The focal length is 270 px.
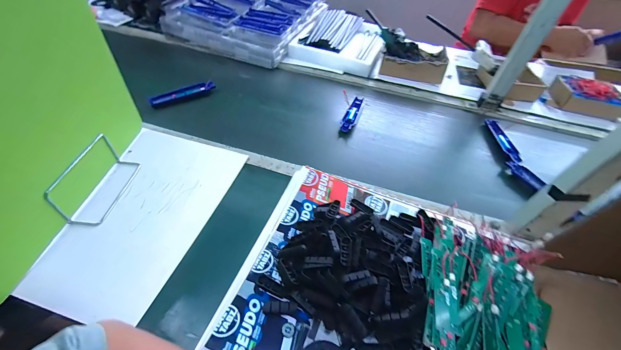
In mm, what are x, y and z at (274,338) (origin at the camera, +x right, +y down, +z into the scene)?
(-48, 216, 355)

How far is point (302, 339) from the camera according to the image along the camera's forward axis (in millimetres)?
358

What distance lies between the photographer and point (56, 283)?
0.380 meters

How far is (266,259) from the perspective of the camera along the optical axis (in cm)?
42.9

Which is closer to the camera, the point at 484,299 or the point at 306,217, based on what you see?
the point at 484,299

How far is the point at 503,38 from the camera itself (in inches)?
41.61

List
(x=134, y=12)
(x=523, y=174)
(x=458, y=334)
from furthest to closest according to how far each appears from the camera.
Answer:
(x=134, y=12)
(x=523, y=174)
(x=458, y=334)

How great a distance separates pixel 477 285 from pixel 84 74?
2.310 feet

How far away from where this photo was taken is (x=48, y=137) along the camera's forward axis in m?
0.450

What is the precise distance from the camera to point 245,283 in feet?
1.323

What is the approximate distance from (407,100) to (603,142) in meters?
0.492

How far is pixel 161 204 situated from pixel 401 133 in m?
0.591

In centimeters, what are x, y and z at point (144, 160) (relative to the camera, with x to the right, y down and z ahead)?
(-34.5, -3.1, 55.9)

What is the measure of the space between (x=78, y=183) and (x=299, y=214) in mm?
378

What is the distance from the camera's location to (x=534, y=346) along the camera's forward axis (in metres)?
0.357

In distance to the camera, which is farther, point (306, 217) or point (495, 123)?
point (495, 123)

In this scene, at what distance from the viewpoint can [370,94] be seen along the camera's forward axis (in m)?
0.804

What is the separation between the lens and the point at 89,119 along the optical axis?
19.96 inches

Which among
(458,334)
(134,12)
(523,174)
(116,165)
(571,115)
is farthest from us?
(134,12)

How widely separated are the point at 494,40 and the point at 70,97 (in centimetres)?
136.4

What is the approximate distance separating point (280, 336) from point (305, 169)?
298 millimetres

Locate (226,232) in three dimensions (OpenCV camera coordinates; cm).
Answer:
(-14.5, 10.0, 46.6)

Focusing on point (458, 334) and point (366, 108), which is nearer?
point (458, 334)
